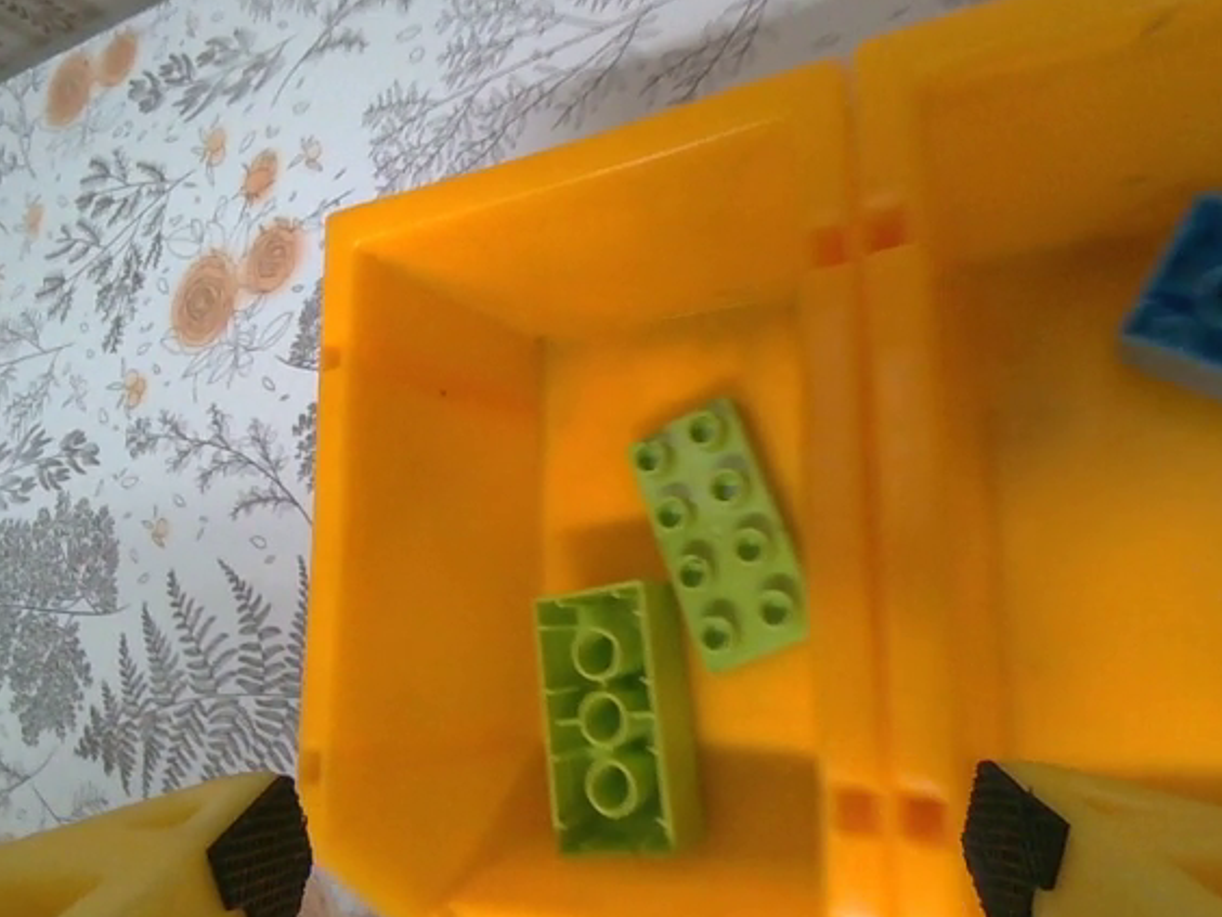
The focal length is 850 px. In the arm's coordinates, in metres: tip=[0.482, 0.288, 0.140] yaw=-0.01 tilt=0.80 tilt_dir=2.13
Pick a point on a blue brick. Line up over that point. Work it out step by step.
Blue brick: at (1218, 324)
Spot straight below the gripper: (884, 730)
Gap right in the image ≈ 0.073 m
Gap up in the image ≈ 0.076 m
Image right, in the arm's axes = (cos(yaw), sin(yaw)) = (cos(-0.01), sin(-0.01)) = (1.000, -0.010)
Image up, in the arm's axes = (-sin(yaw), cos(yaw)) = (0.010, 1.000)
Move = gap right × image right + gap up × image up = 0.073 × (1.000, -0.010) + 0.076 × (0.010, 1.000) = (0.074, 0.075) m
Goal = tip + move = (0.482, 0.288) + (0.074, 0.075) = (0.556, 0.363) m
Length of the move = √(0.074² + 0.075²) = 0.105 m
Lined up before moving (within 0.02 m)? 0.105 ≥ 0.02, so no
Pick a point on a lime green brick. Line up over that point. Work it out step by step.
Lime green brick: at (713, 512)
Spot straight below the gripper: (884, 730)
Gap right in the image ≈ -0.036 m
Gap up in the image ≈ 0.054 m
Image right, in the arm's axes = (cos(yaw), sin(yaw)) = (cos(-0.01), sin(-0.01)) = (1.000, -0.010)
Image up, in the arm's axes = (-sin(yaw), cos(yaw)) = (0.010, 1.000)
Move = gap right × image right + gap up × image up = -0.036 × (1.000, -0.010) + 0.054 × (0.010, 1.000) = (-0.035, 0.054) m
Goal = tip + move = (0.482, 0.288) + (-0.035, 0.054) = (0.447, 0.342) m
Length of the move = √((-0.035)² + 0.054²) = 0.064 m
Lined up before moving (within 0.02 m)? 0.064 ≥ 0.02, so no
